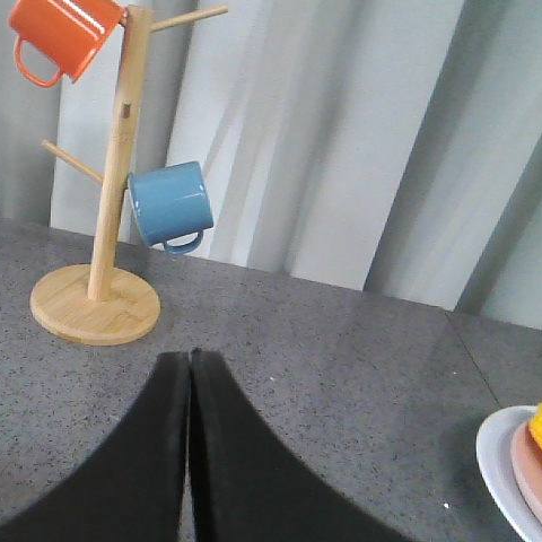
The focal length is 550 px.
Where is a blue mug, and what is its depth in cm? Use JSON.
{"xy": [171, 202], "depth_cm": 49.3}
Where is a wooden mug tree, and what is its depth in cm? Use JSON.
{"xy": [90, 304], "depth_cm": 55.5}
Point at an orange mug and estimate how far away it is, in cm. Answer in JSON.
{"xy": [68, 28], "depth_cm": 42.9}
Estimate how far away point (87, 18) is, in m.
0.428
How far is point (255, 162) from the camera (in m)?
0.653
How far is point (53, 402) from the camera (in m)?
0.448
